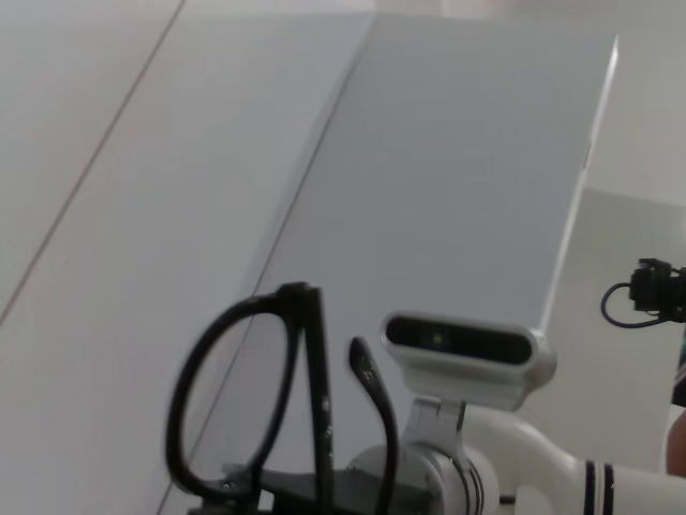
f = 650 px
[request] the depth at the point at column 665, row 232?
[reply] Estimated at 196.5 centimeters.
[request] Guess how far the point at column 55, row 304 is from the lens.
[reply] Somewhere near 58.9 centimeters.
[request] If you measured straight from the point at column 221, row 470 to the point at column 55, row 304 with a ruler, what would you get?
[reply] Roughly 35.6 centimeters in a straight line.
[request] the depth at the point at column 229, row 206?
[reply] It's roughly 82.8 centimeters from the lens.
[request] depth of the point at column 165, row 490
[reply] The camera is 85.0 centimeters from the point at column 165, row 490.
